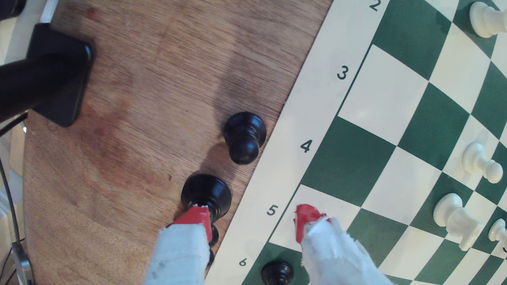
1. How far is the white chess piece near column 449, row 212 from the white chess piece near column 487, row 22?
Estimated: 11 cm.
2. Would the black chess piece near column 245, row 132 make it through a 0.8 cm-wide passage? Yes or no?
No.
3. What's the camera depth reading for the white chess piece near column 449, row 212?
It's about 16 cm away.
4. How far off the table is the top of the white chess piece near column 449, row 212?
It reaches 3 cm.
